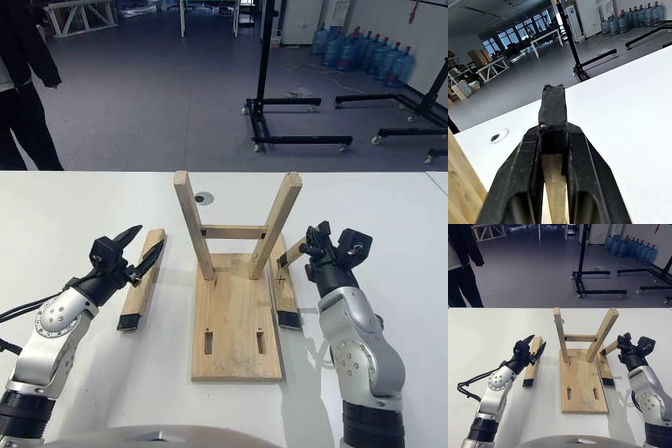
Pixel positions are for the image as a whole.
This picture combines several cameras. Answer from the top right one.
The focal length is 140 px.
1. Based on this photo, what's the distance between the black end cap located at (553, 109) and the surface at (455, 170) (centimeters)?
8.4 cm
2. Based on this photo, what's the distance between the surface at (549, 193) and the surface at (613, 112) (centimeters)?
23.0 cm
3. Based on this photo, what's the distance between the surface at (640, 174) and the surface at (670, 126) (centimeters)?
9.2 cm
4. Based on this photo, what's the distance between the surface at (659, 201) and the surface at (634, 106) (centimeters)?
16.7 cm
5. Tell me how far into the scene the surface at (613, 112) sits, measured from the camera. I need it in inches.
11.0 in
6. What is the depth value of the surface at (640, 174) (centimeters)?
17.4 cm
